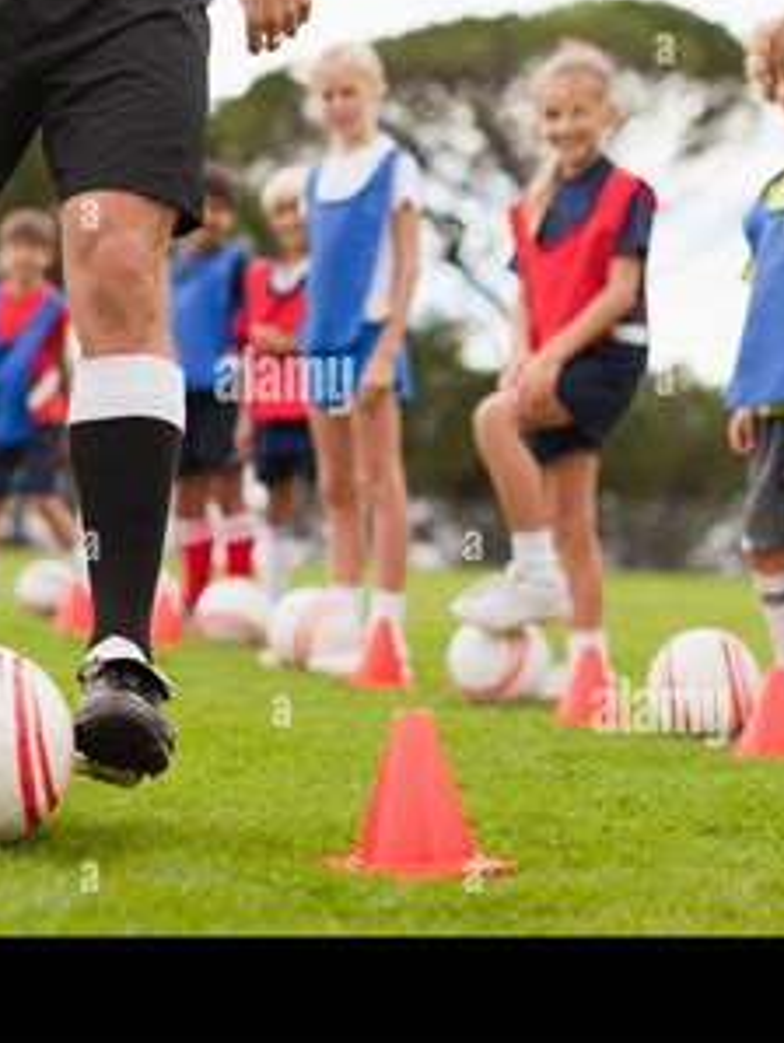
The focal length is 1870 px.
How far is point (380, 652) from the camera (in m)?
7.211
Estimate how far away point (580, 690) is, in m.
6.172
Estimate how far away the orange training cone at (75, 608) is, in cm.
961.3
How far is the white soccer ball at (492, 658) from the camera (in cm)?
668.8
